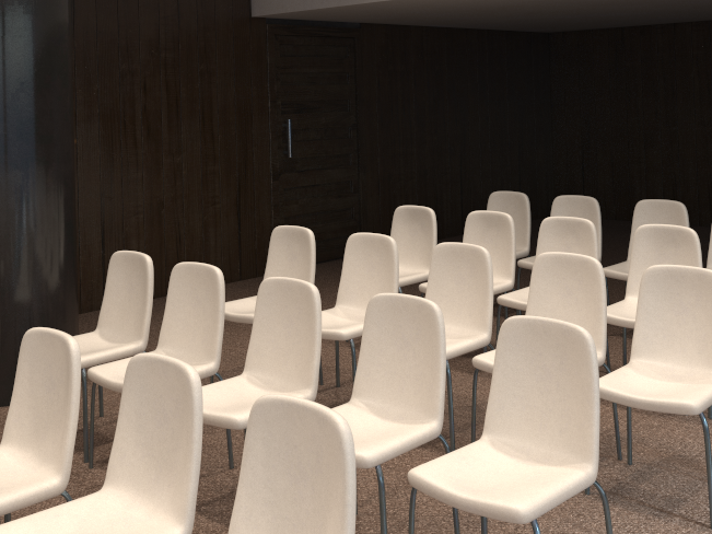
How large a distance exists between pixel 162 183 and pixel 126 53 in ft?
3.85

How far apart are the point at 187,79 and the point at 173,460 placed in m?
5.81

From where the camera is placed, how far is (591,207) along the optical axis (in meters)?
7.18

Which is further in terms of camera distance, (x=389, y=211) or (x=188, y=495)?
(x=389, y=211)

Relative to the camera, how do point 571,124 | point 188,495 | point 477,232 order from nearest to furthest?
point 188,495 < point 477,232 < point 571,124

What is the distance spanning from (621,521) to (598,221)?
341cm

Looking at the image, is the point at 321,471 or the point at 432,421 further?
the point at 432,421

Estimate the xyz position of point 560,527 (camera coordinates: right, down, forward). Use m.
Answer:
(0.77, 0.97, 4.01)

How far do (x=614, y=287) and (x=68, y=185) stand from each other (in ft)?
16.0

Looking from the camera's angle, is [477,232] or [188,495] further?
[477,232]

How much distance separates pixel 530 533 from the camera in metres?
3.96

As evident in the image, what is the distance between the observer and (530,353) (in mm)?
3498

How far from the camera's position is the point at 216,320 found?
4.54 metres

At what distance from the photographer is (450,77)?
11.2 metres

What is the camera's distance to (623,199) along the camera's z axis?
12.5 metres

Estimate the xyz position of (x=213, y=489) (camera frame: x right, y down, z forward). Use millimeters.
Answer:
(-620, 943, 4369)

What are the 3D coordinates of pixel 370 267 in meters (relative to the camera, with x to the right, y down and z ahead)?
(0.08, 0.00, 5.57)

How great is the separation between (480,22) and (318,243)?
3.10 meters

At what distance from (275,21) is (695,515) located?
20.6 ft

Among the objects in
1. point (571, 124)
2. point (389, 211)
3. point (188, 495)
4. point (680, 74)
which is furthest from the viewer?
point (571, 124)

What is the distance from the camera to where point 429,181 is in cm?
1107

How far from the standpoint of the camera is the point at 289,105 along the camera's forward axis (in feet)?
30.6

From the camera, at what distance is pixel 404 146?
35.0ft
